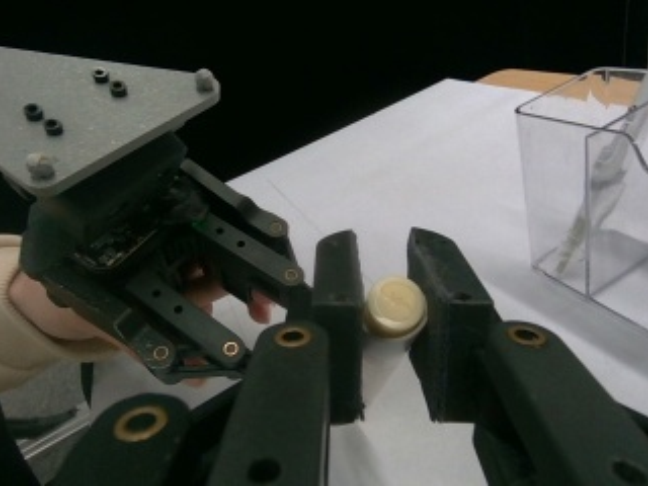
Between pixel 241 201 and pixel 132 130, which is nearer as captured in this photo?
pixel 132 130

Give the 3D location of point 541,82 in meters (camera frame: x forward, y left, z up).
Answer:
(0.546, -0.278, 0.206)

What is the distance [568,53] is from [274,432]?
1.536m

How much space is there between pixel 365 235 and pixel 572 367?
294 millimetres

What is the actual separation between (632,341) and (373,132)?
1.261 ft

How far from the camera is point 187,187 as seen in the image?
17.9 cm

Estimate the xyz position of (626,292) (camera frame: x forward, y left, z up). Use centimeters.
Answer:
(20.2, -14.5, -2.4)

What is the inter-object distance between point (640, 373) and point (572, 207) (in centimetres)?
8.0

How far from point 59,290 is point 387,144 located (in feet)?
1.284

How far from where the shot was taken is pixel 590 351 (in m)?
0.205

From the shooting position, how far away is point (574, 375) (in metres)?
0.059

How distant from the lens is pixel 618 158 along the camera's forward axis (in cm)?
17.0

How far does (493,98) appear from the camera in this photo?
0.500m

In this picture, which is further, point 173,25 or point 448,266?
point 173,25

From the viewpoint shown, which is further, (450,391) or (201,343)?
(201,343)

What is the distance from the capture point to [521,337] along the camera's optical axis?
7.0cm

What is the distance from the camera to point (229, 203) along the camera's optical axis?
0.588 ft

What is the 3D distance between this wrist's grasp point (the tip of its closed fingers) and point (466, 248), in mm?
206

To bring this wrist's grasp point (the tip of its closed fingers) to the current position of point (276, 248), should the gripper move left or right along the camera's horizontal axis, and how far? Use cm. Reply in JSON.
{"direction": "left", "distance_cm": 3.2}

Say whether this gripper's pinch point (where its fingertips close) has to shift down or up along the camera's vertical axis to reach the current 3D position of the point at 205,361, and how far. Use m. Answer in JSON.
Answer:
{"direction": "down", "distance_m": 0.034}

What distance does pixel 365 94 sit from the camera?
1139 millimetres

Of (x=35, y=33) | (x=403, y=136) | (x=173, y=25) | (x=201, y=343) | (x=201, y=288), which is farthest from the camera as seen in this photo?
(x=173, y=25)

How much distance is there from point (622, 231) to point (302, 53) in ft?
3.186

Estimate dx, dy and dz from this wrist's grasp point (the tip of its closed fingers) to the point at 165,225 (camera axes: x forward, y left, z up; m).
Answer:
(0.057, 0.074, 0.013)

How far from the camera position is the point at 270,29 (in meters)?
0.985

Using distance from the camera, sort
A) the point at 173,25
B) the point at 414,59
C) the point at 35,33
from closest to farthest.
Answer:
the point at 35,33, the point at 173,25, the point at 414,59

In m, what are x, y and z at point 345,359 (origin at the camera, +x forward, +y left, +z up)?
(0.074, -0.004, -0.020)
